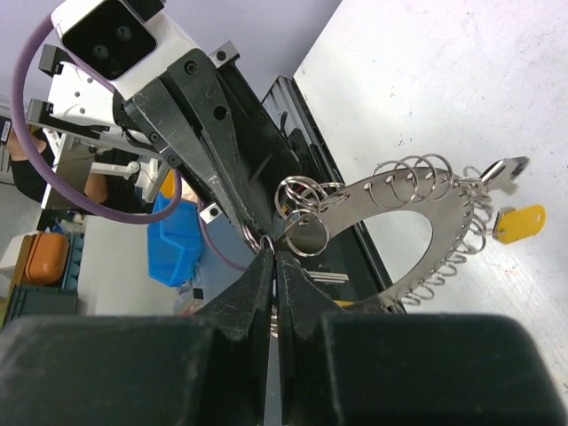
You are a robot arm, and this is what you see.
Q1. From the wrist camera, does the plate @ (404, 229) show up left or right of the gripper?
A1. right

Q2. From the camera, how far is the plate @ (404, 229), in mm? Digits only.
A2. 446

